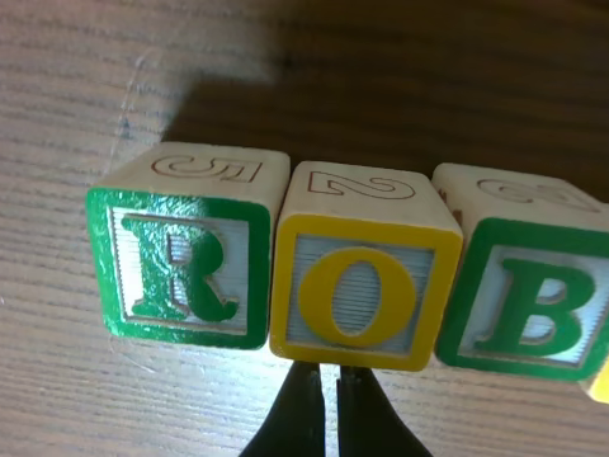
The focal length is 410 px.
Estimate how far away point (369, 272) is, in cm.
6.6
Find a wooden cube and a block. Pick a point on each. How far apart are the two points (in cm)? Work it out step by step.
Wooden cube: at (558, 262), depth ≈ 6.6 cm
Block: at (184, 208), depth ≈ 6.4 cm
Gap in the image plane ≈ 6.0 cm
Depth gap = 6.6 − 6.4 = 0.2 cm
Distance = √(gap in the image plane² + depth gap²) = √(6.0² + 0.2²) = 6.0 cm
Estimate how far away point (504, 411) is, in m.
0.120
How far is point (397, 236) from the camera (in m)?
0.064
